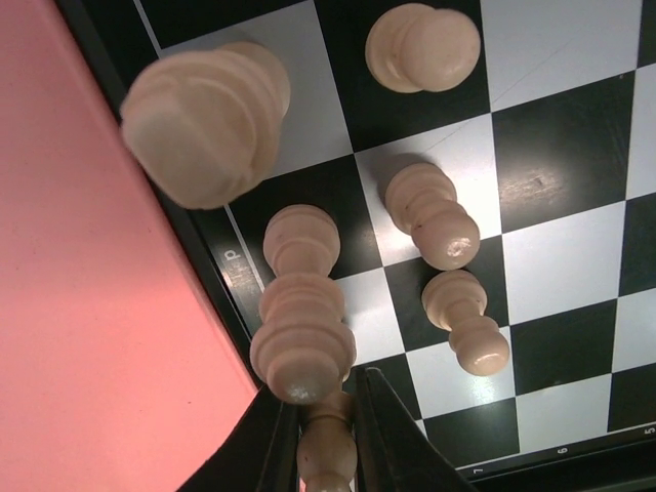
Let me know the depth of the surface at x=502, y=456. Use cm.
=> 14.7 centimeters.
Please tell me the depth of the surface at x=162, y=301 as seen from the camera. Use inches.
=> 4.8 inches.
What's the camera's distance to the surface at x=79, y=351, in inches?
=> 5.1 inches.
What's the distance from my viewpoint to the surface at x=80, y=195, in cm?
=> 10.5 centimeters.
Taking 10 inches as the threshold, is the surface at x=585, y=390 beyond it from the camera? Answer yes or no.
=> No.
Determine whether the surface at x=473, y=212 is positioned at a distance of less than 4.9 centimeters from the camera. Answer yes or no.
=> No.
